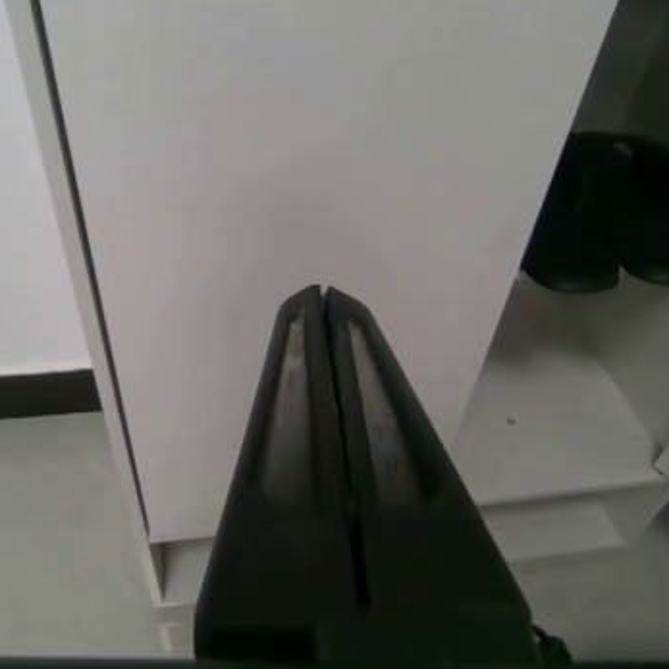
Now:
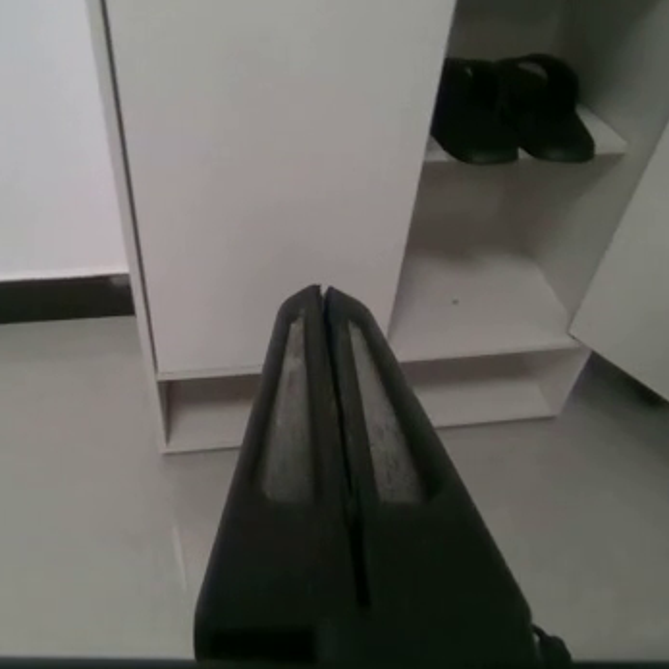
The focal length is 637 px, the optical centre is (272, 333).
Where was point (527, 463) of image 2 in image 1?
[595, 615]
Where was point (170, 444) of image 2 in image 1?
[166, 597]
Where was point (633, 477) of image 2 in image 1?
out of view
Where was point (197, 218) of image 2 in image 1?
[192, 388]
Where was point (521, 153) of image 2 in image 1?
[622, 275]
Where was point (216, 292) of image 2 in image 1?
[218, 462]
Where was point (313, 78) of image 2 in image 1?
[359, 218]
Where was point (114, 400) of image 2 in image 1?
[95, 528]
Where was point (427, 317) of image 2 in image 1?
[477, 445]
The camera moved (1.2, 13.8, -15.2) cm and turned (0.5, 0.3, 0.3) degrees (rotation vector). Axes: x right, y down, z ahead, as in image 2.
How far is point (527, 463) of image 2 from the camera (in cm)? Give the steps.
Same point in image 1: (595, 615)
Lens distortion: small
Without the rotation = (595, 615) rotated by (-0.5, -0.3, -0.3) degrees = (594, 619)
Shift in y = 619 - 463 = 156 px
Pixels from centre = 619 - 333 = 286 px
Depth = (focal length × move down - pixels from centre × move ahead) / shift = (637 × 13.8 - 286 × (-15.2)) / 156 = (8790.6 - (-4347.2)) / 156 = 13137.8 / 156 = 84.2 cm
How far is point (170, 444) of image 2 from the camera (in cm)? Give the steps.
Same point in image 1: (166, 597)
Lens distortion: small
Without the rotation = (166, 597) rotated by (-0.5, -0.3, -0.3) degrees = (164, 604)
Shift in y = 604 - 444 = 160 px
Pixels from centre = 604 - 333 = 271 px
Depth = (focal length × move down - pixels from centre × move ahead) / shift = (637 × 13.8 - 271 × (-15.2)) / 160 = (8790.6 - (-4119.2)) / 160 = 12909.8 / 160 = 80.7 cm
